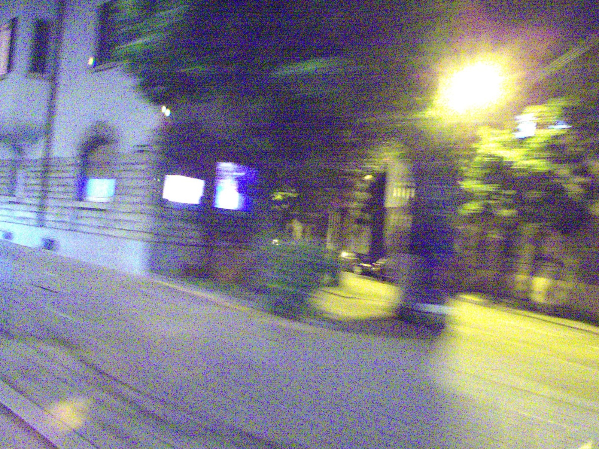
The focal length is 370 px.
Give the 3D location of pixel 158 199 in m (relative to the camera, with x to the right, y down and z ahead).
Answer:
(-3.27, -0.55, 8.51)

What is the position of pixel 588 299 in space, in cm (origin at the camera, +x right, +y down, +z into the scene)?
(1258, 313, 1618)

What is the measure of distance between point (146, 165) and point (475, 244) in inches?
766

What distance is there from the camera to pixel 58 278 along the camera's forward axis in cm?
718

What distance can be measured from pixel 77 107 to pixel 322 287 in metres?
8.75

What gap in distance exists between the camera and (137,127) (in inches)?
350

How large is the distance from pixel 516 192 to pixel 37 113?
16.8 m

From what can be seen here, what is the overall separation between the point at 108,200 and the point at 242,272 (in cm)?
388

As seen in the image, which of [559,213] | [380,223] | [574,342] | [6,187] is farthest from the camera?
[380,223]

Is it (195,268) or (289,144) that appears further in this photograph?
(195,268)

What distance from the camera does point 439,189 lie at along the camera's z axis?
819 cm

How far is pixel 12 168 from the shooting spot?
1213cm

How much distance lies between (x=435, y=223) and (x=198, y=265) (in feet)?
18.7

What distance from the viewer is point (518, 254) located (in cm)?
1995

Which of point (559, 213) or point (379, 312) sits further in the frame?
point (559, 213)

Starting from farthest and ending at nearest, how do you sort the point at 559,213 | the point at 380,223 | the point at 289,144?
the point at 380,223
the point at 559,213
the point at 289,144

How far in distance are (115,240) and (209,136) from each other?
3.35 meters

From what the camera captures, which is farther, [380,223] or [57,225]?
[380,223]

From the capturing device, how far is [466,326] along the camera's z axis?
9231 millimetres

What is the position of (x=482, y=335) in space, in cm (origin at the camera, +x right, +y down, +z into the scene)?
(412, 240, 831)

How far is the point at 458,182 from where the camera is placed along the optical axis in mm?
7586

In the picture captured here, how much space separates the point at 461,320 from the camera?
10751mm

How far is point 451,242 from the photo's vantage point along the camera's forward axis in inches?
324
